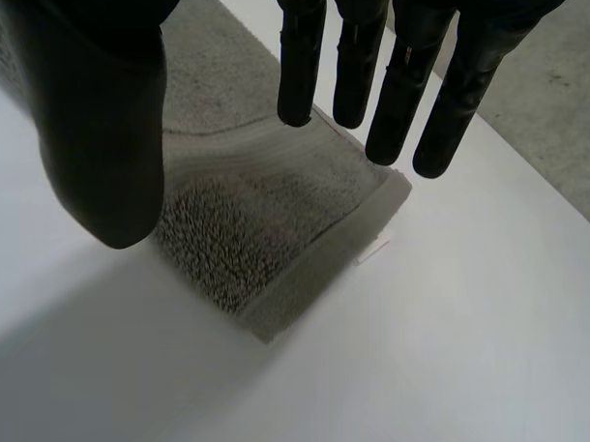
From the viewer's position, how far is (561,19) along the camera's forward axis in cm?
52.3

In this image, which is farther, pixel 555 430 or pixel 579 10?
pixel 579 10

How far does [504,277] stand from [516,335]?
2.23 inches

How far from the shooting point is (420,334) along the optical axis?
0.276m

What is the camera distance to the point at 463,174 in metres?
0.444

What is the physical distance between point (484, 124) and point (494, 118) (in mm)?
27

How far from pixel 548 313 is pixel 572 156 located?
0.341 meters

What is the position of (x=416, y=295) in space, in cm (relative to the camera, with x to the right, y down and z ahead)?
(9.3, 5.7, 29.2)

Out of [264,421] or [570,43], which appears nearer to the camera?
[264,421]

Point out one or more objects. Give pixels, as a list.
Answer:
- small white tag [375, 250]

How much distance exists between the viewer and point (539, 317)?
35.8 centimetres

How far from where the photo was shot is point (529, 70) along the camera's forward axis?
0.566 m

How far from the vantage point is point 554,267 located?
426 millimetres

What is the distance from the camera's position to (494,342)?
1.014 feet

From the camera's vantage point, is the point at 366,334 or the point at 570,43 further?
the point at 570,43

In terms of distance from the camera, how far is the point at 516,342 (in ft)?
1.058

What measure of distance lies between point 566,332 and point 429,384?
204 millimetres

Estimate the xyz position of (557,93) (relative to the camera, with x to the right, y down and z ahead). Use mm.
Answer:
(391, -190, 560)
